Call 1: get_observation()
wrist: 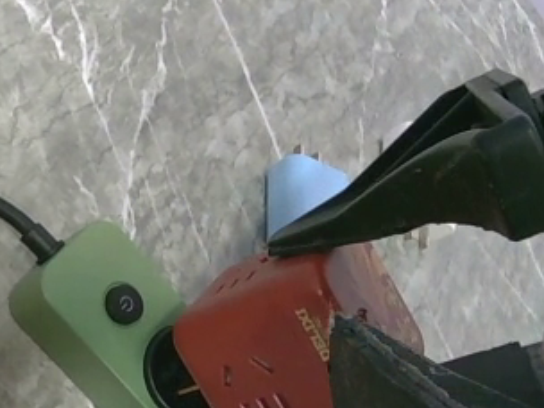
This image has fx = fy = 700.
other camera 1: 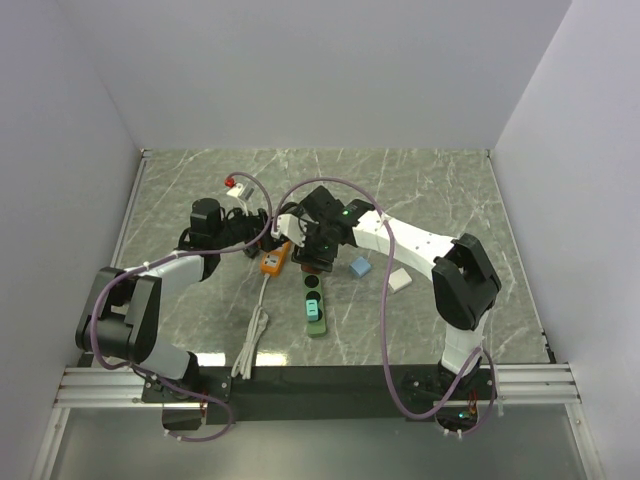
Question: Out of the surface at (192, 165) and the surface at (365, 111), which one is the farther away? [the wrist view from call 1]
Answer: surface at (365, 111)

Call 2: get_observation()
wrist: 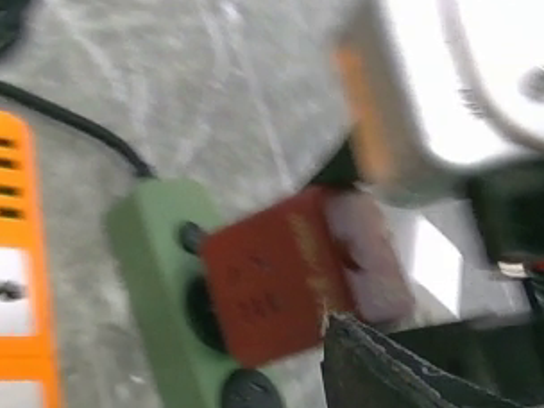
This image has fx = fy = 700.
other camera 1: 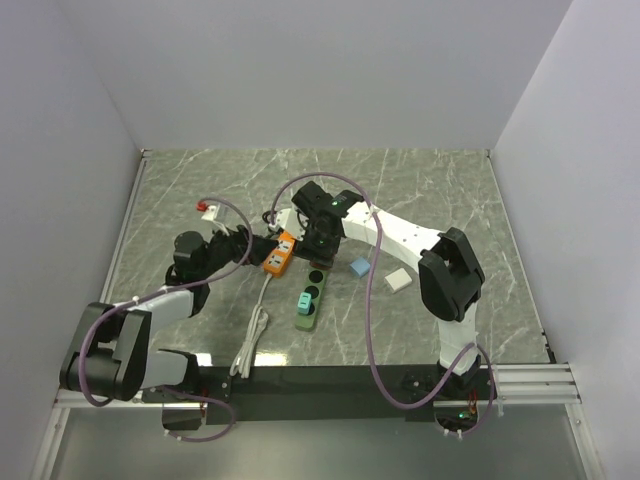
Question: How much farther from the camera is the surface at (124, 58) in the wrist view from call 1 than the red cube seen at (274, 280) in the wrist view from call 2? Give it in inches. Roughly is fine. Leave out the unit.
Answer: 3

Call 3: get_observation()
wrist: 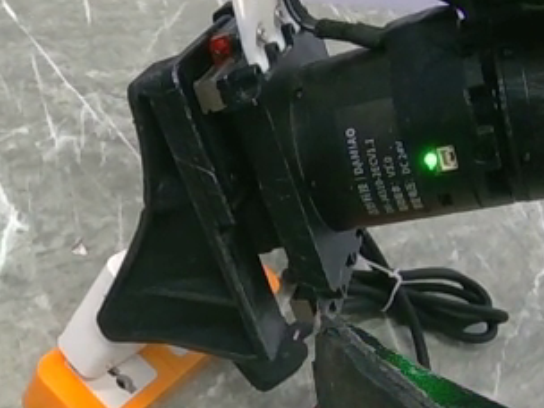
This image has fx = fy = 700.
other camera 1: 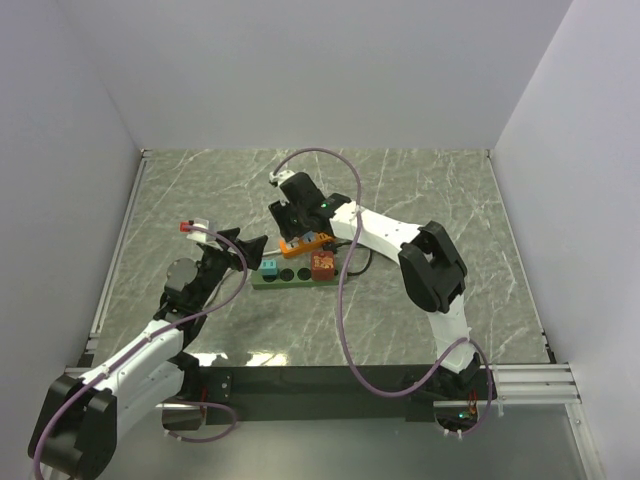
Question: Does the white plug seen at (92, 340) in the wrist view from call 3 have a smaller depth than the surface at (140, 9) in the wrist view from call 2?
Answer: Yes.

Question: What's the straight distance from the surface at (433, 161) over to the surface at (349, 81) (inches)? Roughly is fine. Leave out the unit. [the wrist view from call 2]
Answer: 1

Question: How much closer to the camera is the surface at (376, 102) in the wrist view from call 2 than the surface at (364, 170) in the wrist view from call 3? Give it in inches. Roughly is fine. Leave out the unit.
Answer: 3

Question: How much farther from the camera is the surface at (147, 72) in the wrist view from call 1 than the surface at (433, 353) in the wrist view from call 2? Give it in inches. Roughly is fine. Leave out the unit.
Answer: 5

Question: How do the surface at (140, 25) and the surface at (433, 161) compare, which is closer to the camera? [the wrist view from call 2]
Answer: surface at (433, 161)

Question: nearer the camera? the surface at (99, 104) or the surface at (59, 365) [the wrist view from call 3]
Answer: surface at (59, 365)

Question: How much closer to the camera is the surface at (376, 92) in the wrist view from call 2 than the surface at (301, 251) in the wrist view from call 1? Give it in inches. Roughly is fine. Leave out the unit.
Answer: 3

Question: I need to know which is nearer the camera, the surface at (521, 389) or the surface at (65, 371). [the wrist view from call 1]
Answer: surface at (521, 389)

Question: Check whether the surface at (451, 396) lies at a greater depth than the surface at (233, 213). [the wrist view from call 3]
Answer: No.

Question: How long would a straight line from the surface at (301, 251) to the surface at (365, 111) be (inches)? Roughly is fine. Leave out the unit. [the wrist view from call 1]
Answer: 10

